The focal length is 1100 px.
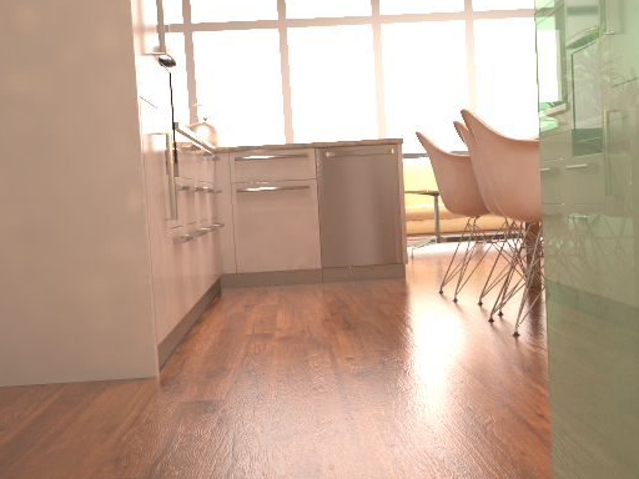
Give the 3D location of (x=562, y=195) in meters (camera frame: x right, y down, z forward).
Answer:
(0.34, -0.06, 1.54)

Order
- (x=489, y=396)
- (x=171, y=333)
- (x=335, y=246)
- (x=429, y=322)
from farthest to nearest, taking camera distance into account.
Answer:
(x=335, y=246) > (x=429, y=322) > (x=171, y=333) > (x=489, y=396)

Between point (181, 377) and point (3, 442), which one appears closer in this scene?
point (3, 442)

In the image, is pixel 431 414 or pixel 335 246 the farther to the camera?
pixel 335 246

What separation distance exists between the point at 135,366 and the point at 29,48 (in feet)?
3.45

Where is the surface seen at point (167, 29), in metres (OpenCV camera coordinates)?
(-0.62, -0.86, 4.61)

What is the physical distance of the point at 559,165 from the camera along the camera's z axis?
5.07 feet

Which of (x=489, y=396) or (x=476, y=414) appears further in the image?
(x=489, y=396)

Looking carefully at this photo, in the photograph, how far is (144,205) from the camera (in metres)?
3.54

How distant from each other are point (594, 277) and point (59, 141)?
8.07ft

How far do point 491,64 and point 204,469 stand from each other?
10.4 metres

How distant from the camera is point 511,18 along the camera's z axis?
12.2m

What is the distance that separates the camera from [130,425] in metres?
2.79

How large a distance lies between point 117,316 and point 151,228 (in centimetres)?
31

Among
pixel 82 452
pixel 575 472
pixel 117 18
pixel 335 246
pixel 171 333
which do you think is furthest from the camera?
pixel 335 246

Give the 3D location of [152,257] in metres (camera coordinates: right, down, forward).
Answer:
(-0.54, 0.06, 3.63)

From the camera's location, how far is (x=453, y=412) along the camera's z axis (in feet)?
8.88

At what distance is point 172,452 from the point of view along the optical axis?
8.06 ft

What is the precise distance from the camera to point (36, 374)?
3.55 meters

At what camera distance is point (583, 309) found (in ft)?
4.77

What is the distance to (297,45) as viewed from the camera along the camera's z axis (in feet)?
39.7

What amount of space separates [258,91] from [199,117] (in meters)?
0.71

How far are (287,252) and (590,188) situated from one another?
5.70 m
